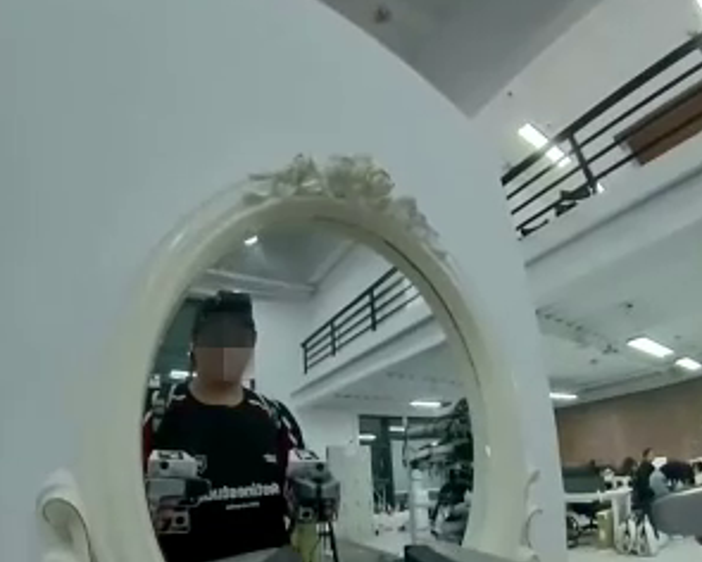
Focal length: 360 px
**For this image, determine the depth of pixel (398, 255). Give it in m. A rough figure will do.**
around 0.55 m

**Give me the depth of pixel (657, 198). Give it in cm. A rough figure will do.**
around 202 cm

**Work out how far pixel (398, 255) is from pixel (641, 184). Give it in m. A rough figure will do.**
around 2.51 m

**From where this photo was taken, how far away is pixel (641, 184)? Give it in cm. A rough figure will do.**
around 210 cm

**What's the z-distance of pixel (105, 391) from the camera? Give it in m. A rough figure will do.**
around 0.26 m

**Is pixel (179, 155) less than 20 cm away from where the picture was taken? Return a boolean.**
false

